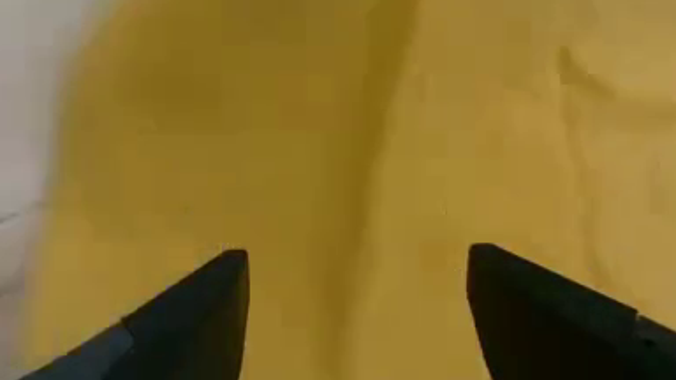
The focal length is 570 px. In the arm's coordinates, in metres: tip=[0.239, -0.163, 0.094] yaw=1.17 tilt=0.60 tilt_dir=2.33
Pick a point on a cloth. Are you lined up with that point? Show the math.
Cloth: pixel (440, 50)
Spot straight below the gripper: (264, 277)
Offset right in the picture ≈ 0.076 m
Offset up in the picture ≈ 0.096 m
Picture right, in the arm's axes = (cos(yaw), sin(yaw)) = (cos(1.17), sin(1.17)) = (0.390, 0.921)
Picture up, in the arm's axes = (-sin(yaw), cos(yaw)) = (-0.921, 0.390)
Move = offset right × picture right + offset up × picture up = 0.076 × (0.390, 0.921) + 0.096 × (-0.921, 0.390) = (-0.059, 0.107) m
New position = tip + move = (0.239, -0.163) + (-0.059, 0.107) = (0.180, -0.056) m
Distance to move = √((-0.059)² + 0.107²) = 0.122 m
Lined up (within 0.02 m)? 0.122 ≥ 0.02, so no
